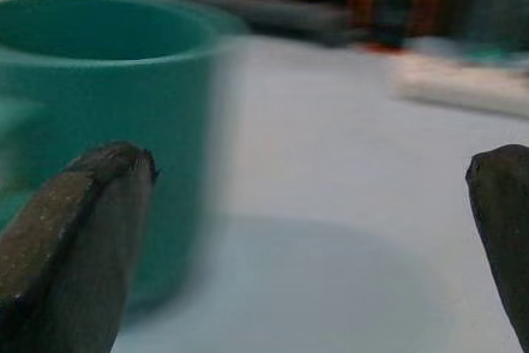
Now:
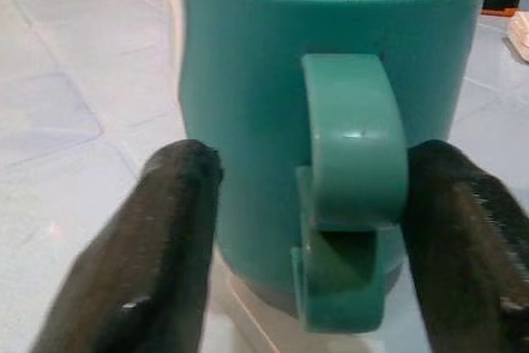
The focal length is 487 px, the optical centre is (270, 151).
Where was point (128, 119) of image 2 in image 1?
hidden
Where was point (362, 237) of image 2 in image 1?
on the gripper
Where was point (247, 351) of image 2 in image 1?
hidden
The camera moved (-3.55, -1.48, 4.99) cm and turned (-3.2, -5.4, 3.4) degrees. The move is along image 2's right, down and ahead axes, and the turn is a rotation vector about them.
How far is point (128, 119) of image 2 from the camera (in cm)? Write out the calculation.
Same point in image 1: hidden, so can't triangulate
Depth by eye ≈ 25.5 cm
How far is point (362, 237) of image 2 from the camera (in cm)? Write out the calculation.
Same point in image 1: it moves with the camera, so can't triangulate
Depth by eye ≈ 8.8 cm
